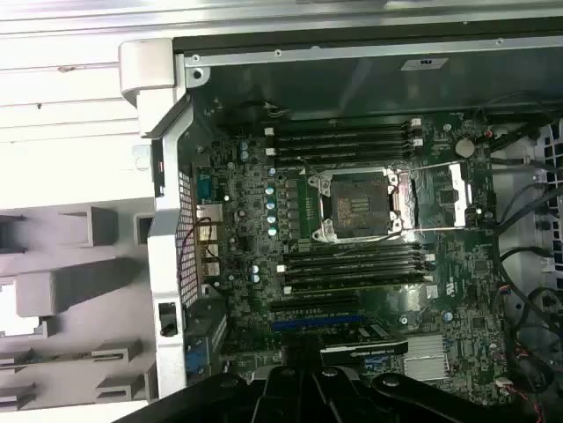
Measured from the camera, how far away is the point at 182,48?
8.23 inches

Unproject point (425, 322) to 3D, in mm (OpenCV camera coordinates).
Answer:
(149, 110, 357)

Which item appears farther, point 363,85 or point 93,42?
point 93,42

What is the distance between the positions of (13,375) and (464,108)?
1.793 feet

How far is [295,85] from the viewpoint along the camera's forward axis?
26.2cm

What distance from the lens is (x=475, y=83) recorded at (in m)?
0.29

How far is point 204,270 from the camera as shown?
0.34 meters

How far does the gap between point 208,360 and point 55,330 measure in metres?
0.22

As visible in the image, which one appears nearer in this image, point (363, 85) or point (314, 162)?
point (363, 85)

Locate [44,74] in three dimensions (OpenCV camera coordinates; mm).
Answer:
(-260, -155, 377)

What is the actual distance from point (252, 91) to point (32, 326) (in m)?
0.32

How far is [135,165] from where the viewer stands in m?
0.37

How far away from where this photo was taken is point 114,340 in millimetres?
362

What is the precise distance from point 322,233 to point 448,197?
0.14 metres

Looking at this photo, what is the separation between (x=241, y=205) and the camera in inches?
14.06

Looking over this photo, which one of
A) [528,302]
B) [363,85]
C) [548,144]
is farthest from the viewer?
[548,144]

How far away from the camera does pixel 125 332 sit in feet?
1.19

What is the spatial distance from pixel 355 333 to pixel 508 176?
246 millimetres

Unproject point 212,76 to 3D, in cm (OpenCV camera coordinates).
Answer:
(-4.5, -9.1, 22.7)

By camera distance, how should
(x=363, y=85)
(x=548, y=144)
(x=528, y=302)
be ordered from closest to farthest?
(x=363, y=85)
(x=528, y=302)
(x=548, y=144)

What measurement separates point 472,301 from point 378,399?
1.009 feet

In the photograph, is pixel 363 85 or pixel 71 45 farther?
pixel 71 45

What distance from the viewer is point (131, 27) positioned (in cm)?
38.0
